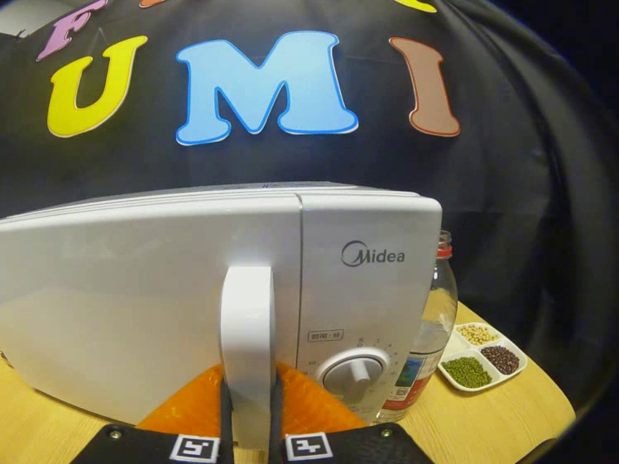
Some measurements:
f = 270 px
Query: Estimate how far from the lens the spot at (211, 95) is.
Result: roughly 440 millimeters
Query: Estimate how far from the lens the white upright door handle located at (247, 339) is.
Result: roughly 90 millimeters
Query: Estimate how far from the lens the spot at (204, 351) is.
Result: roughly 118 millimeters
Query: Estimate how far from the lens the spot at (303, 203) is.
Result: roughly 109 millimeters
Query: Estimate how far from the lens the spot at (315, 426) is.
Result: roughly 73 millimeters
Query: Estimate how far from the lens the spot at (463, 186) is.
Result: roughly 500 millimeters
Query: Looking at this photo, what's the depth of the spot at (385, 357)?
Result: roughly 133 millimeters
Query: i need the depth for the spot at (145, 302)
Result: roughly 108 millimeters
